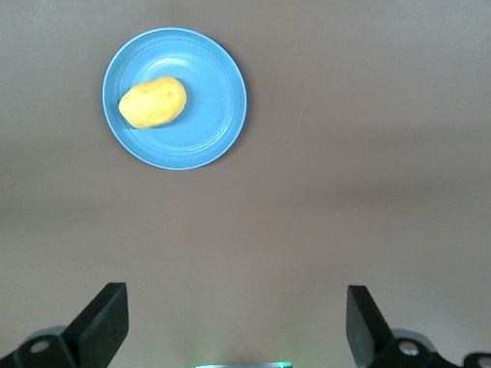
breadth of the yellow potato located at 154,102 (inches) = 2
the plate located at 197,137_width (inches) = 8
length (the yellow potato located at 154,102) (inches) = 3
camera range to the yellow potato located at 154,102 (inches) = 19
